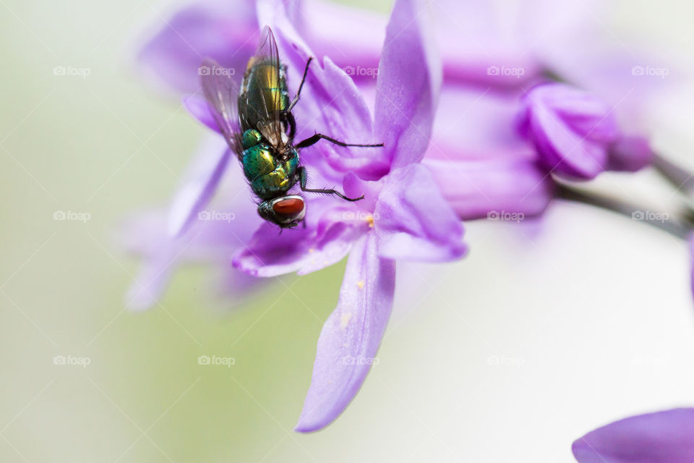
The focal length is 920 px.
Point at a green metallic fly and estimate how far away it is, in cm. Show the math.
Position in the image: (266, 131)
Endpoints: (262, 32), (296, 225)
Span in the image = √((296 − 262)² + (225 − 32)²) = 196 px
Real span ≈ 1.0 cm
Distance from the camera = focal length × real span ÷ span in the image = 920 × 1.0 ÷ 196 = 4.7 cm
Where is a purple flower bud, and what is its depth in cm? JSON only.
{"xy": [569, 129], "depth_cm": 4.5}
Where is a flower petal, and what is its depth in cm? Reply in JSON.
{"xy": [350, 335], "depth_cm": 4.3}
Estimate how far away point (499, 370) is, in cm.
7.0
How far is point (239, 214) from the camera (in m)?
0.05
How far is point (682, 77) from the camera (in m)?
0.06
